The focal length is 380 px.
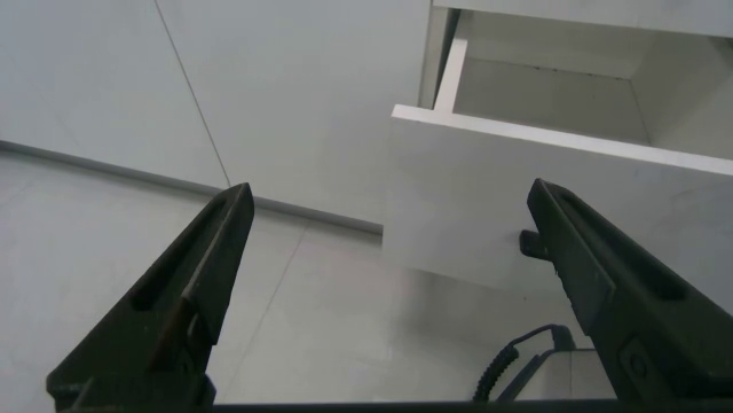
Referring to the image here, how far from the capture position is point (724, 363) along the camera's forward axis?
64 mm

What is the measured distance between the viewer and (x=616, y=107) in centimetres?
60.0

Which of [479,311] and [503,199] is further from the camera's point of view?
[479,311]

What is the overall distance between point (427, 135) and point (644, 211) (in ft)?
0.63

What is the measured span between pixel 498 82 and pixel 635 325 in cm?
63.6

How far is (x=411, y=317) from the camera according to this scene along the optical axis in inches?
29.68

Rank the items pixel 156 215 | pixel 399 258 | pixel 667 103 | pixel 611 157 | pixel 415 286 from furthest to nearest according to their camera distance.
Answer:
pixel 156 215, pixel 415 286, pixel 667 103, pixel 399 258, pixel 611 157

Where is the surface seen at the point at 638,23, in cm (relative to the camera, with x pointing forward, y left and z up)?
(39.8, -29.4, 19.3)

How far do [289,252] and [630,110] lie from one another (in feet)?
2.29

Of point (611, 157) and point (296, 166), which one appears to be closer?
point (611, 157)

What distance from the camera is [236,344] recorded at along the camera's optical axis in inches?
28.85

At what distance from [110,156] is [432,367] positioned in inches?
32.79

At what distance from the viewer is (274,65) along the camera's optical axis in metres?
0.56

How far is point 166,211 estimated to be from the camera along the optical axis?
3.046 ft

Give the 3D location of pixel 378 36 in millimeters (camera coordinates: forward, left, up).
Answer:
(489, -20, 220)

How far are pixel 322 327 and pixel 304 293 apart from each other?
0.282ft

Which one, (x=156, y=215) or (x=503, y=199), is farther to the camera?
(x=156, y=215)

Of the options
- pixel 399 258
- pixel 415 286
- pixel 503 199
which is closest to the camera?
pixel 503 199

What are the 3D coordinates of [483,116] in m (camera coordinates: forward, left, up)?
(0.585, -0.188, 0.139)

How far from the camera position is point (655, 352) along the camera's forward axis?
0.07 m

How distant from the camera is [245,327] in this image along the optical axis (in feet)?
2.47

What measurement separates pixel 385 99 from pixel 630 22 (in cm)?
30.1

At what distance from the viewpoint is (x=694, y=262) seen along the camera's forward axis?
0.33m
